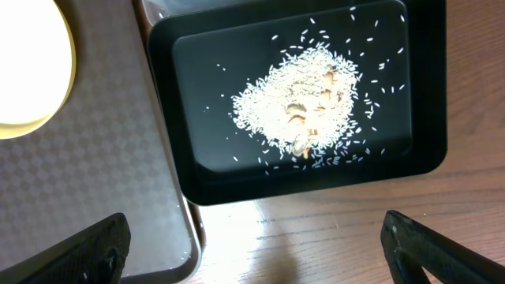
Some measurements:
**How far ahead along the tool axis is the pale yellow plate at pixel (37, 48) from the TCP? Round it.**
22 centimetres

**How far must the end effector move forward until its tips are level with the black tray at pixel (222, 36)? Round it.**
22 centimetres

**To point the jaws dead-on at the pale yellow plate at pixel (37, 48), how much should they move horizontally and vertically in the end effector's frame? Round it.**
left: 23 centimetres and up: 5 centimetres

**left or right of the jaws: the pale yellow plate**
left

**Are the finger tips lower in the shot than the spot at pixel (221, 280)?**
no

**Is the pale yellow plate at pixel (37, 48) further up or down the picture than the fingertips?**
up

